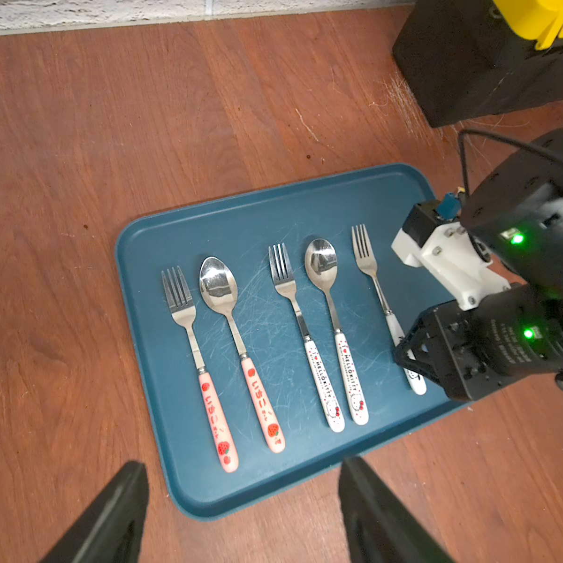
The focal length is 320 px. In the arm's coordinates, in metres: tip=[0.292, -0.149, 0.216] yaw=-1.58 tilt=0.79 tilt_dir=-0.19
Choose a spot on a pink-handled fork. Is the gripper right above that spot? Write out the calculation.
Pink-handled fork: pixel (193, 351)
Spot straight below the gripper: (209, 419)
Gap right in the image: about -0.017 m
Gap up in the image: about 0.056 m
Image right, in the arm's axes = (cos(yaw), sin(yaw)) = (cos(-1.58), sin(-1.58)) = (-0.009, -1.000)
Image up, in the arm's axes = (-sin(yaw), cos(yaw)) = (1.000, -0.009)
Move = gap right * image right + gap up * image up = -0.017 * (-0.009, -1.000) + 0.056 * (1.000, -0.009) = (0.056, 0.016) m
Goal = tip + move = (0.292, -0.149) + (0.056, 0.016) = (0.348, -0.133) m
Length of the move = sqrt(0.056^2 + 0.016^2) = 0.058 m
Lined up (within 0.02 m)? 0.058 >= 0.02, so no
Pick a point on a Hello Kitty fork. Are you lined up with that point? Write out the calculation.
Hello Kitty fork: pixel (296, 312)
Spot straight below the gripper: (209, 419)
Gap right in the image: about 0.086 m
Gap up in the image: about 0.094 m
Image right, in the arm's axes = (cos(yaw), sin(yaw)) = (cos(-1.58), sin(-1.58)) = (-0.009, -1.000)
Image up, in the arm's axes = (-sin(yaw), cos(yaw)) = (1.000, -0.009)
Move = gap right * image right + gap up * image up = 0.086 * (-0.009, -1.000) + 0.094 * (1.000, -0.009) = (0.093, -0.087) m
Goal = tip + move = (0.292, -0.149) + (0.093, -0.087) = (0.385, -0.236) m
Length of the move = sqrt(0.093^2 + (-0.087)^2) = 0.127 m
Lined up (within 0.02 m)? 0.127 >= 0.02, so no
